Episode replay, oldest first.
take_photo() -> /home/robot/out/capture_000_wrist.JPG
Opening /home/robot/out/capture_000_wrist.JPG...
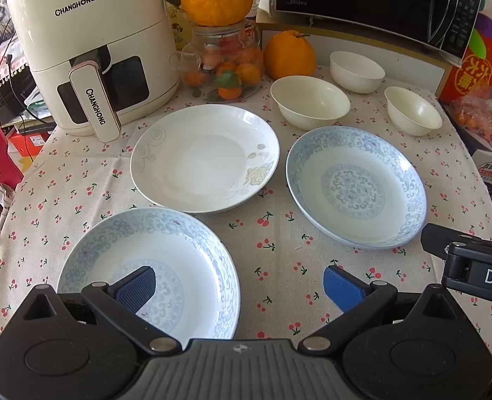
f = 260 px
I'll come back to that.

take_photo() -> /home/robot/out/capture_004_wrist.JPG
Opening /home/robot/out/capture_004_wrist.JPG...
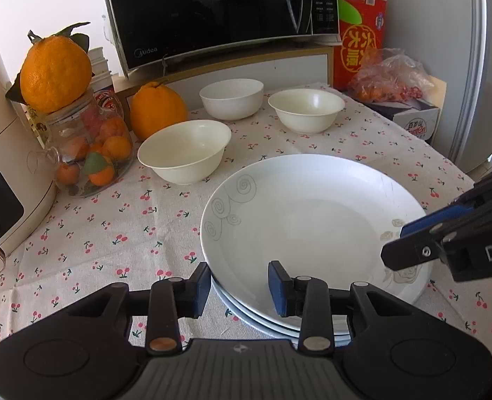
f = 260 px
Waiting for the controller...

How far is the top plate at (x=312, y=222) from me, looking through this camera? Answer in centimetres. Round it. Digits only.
21
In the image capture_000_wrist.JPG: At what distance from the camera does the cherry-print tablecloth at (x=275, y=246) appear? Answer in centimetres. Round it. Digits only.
26
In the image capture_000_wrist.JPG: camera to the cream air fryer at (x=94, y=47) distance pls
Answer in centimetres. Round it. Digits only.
25
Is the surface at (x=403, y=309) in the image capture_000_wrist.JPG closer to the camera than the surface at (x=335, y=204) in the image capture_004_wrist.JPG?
yes
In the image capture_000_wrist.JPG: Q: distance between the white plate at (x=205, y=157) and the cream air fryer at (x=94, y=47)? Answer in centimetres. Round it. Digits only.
21
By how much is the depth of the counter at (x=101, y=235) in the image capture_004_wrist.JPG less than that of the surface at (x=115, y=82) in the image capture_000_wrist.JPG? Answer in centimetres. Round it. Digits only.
5
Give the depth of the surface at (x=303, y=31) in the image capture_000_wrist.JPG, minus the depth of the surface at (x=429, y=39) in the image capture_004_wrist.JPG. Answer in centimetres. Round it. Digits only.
-8
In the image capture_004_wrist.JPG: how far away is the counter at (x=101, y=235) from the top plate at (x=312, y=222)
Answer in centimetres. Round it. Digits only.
22
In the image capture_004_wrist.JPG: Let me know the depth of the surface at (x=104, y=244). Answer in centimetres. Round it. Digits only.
25
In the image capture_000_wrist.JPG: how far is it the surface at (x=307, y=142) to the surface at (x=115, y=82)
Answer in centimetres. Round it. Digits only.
27
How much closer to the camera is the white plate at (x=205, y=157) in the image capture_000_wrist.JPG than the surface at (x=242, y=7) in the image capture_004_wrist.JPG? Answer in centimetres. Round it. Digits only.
7
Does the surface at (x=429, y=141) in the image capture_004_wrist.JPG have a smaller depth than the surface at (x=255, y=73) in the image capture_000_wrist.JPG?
no
